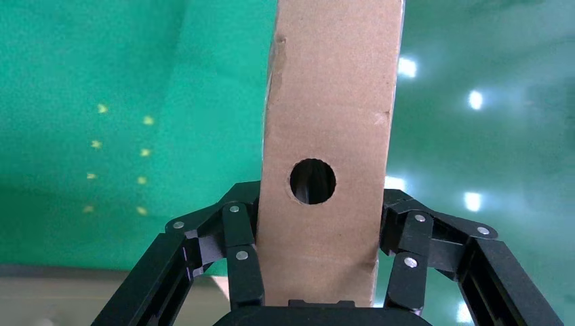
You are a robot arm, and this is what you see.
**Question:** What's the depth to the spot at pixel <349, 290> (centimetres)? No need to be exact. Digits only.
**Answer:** 12

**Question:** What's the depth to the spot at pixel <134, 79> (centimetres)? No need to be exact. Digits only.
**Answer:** 48

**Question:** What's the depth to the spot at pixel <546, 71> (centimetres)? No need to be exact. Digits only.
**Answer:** 82

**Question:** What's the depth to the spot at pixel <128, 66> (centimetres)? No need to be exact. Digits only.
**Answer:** 47

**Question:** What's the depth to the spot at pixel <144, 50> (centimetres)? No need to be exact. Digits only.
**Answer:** 48

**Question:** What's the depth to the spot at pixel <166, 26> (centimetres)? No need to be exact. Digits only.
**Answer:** 50

